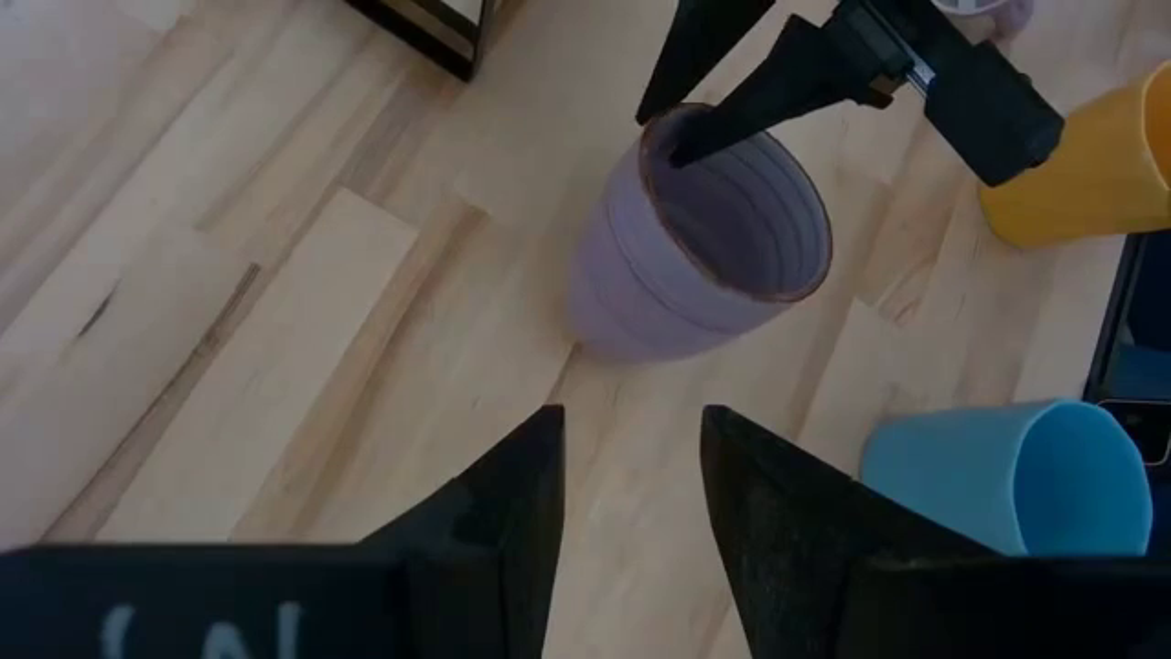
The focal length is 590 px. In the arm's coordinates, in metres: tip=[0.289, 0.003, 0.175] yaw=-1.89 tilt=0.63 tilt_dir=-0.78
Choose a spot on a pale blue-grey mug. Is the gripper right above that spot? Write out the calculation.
Pale blue-grey mug: pixel (1074, 496)
Spot straight below the gripper: (494, 451)
Offset right in the image ≈ 0.283 m
Offset up in the image ≈ -0.024 m
Image right, in the arm's axes = (cos(yaw), sin(yaw)) = (cos(-1.89), sin(-1.89)) = (-0.314, -0.949)
Image up, in the arm's axes = (-sin(yaw), cos(yaw)) = (0.949, -0.314)
Move = offset right × image right + offset up × image up = 0.283 × (-0.314, -0.949) + (-0.024) × (0.949, -0.314) = (-0.112, -0.261) m
Goal = tip + move = (0.289, 0.003) + (-0.112, -0.261) = (0.177, -0.258) m
Distance to move = √((-0.112)² + (-0.261)²) = 0.284 m
Lined up (within 0.02 m)? 0.284 ≥ 0.02, so no
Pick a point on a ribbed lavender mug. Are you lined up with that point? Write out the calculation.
Ribbed lavender mug: pixel (705, 209)
Spot straight below the gripper: (494, 451)
Offset right in the image ≈ 0.072 m
Offset up in the image ≈ 0.098 m
Image right, in the arm's axes = (cos(yaw), sin(yaw)) = (cos(-1.89), sin(-1.89)) = (-0.314, -0.949)
Image up, in the arm's axes = (-sin(yaw), cos(yaw)) = (0.949, -0.314)
Move = offset right × image right + offset up × image up = 0.072 × (-0.314, -0.949) + 0.098 × (0.949, -0.314) = (0.070, -0.099) m
Goal = tip + move = (0.289, 0.003) + (0.070, -0.099) = (0.359, -0.096) m
Distance to move = √(0.070² + (-0.099)²) = 0.121 m
Lined up (within 0.02 m)? 0.121 ≥ 0.02, so no
